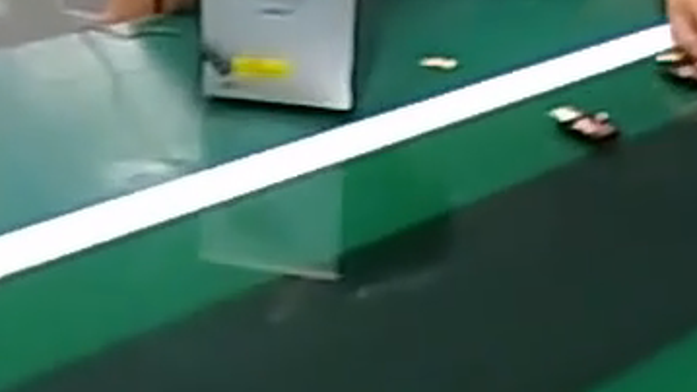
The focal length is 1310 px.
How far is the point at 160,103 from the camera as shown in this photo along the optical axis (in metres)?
1.19

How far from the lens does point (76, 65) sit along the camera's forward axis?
3.831 ft

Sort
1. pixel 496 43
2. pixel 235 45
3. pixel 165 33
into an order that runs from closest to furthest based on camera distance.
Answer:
pixel 235 45, pixel 165 33, pixel 496 43

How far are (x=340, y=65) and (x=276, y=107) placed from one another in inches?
2.49

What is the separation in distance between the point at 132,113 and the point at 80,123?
1.87 inches

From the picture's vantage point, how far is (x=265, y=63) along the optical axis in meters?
1.05

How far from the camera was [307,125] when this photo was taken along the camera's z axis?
42.16 inches

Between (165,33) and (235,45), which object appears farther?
(165,33)

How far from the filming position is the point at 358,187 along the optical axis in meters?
1.10

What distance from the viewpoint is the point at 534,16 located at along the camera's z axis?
4.830 ft

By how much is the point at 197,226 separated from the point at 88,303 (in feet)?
0.47

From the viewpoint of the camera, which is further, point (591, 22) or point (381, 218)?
point (591, 22)

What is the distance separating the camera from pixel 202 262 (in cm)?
110.4

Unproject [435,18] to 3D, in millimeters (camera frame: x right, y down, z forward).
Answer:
(95, -194, 1431)

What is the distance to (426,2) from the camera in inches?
57.01

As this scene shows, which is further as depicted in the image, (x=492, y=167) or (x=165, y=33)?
(x=165, y=33)

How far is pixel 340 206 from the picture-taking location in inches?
43.37

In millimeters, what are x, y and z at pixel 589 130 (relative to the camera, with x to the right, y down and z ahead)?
(199, -54, 1076)

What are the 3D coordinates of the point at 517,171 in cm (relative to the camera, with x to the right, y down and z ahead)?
(14.3, -2.1, 110.3)

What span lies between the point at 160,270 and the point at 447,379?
35.9 cm

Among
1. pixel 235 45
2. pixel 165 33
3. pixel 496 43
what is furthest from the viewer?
pixel 496 43

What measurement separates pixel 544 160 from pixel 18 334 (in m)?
0.44

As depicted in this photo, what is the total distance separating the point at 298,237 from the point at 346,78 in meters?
0.15
